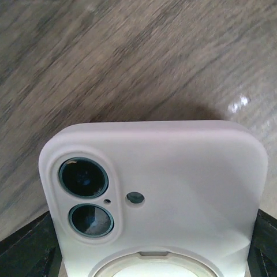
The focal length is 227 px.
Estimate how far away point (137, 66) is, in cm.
8.2
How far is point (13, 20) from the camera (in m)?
0.076
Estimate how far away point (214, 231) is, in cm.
8.0
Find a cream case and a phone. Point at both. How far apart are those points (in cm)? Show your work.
Cream case: at (196, 173), depth ≈ 7.1 cm
Phone: at (84, 177), depth ≈ 7.2 cm
Difference across the image ≈ 3.6 cm
Depth difference = 7.2 − 7.1 = 0.1 cm
Total distance = √(difference across the image² + depth difference²) = √(3.6² + 0.1²) = 3.6 cm
